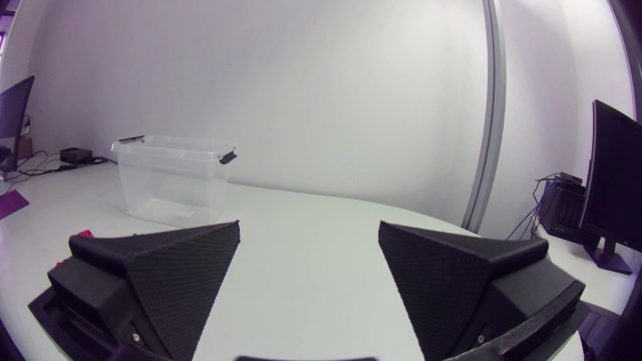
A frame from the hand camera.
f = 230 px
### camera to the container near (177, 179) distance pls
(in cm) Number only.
39.9

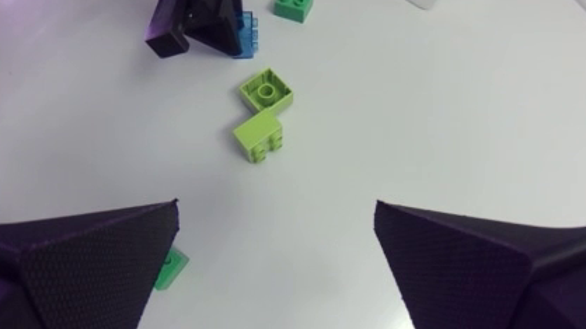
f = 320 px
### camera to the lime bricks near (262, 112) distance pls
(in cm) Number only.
23.2

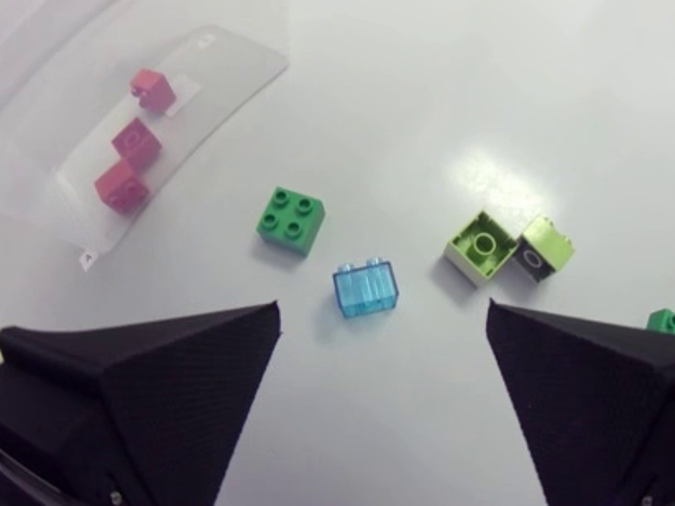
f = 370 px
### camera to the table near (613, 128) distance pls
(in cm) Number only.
24.1

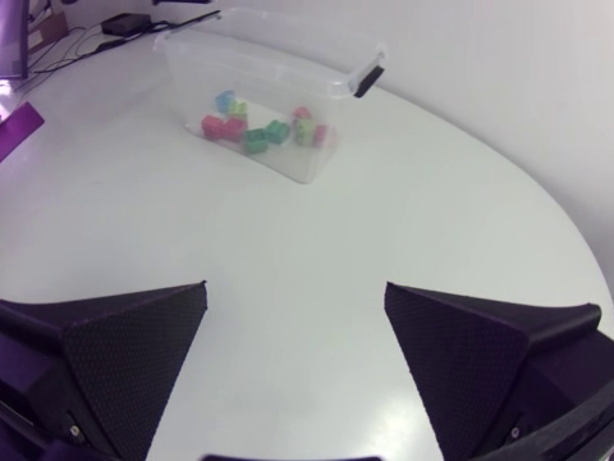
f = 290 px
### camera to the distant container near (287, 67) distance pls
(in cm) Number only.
25.2

